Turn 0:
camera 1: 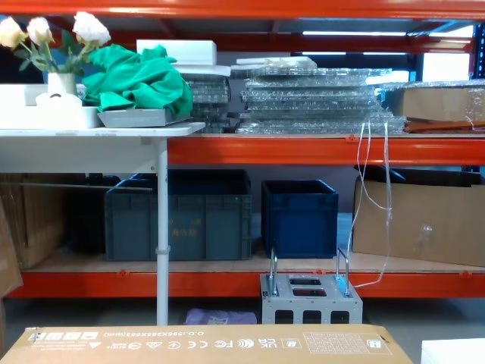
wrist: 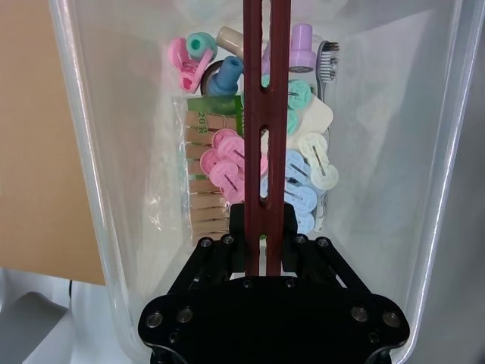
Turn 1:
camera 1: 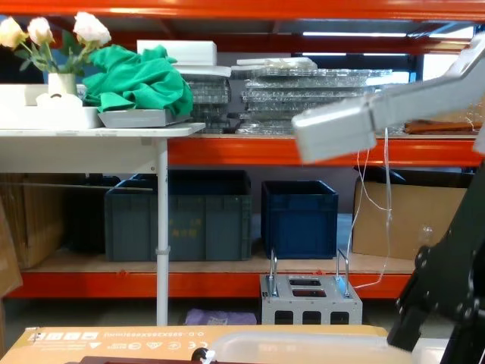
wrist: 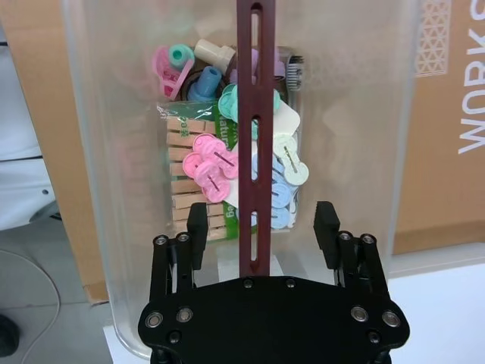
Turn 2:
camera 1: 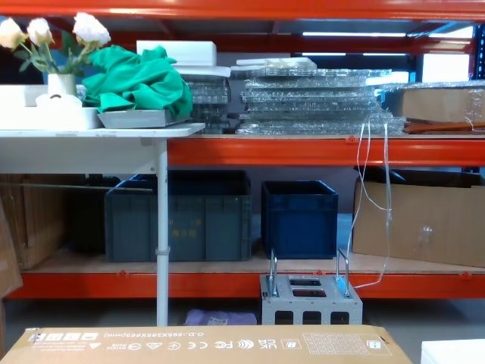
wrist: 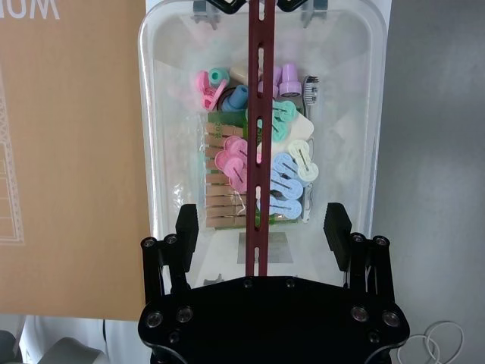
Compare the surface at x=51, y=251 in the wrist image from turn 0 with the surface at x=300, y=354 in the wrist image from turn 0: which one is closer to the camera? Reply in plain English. That's the surface at x=300, y=354 in the wrist image from turn 0.
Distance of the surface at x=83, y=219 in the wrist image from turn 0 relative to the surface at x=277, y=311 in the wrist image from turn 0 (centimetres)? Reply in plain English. Looks like 44.3 cm.
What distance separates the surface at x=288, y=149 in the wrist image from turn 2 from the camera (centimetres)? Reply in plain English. It's roughly 33.7 cm from the lens.
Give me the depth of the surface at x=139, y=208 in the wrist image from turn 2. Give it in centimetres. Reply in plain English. It's 45.8 cm away.
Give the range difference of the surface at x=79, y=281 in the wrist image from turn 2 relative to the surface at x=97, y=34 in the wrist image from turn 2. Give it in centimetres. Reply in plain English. 8.8 cm more distance.
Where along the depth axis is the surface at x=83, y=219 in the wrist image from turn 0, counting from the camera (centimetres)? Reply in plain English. Estimated at 46.6 cm.
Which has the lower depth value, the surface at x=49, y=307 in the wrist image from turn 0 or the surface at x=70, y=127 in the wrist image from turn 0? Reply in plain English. The surface at x=70, y=127 in the wrist image from turn 0.
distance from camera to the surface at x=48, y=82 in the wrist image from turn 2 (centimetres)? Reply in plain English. Estimated at 42.2 cm.
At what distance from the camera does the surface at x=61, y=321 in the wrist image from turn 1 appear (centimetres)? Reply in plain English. 93.2 cm from the camera.
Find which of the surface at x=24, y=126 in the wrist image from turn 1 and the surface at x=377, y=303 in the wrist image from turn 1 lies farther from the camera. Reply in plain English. The surface at x=24, y=126 in the wrist image from turn 1 sits farther back.
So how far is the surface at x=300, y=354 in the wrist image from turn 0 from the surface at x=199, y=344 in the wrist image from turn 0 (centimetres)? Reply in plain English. Roughly 3.3 cm.
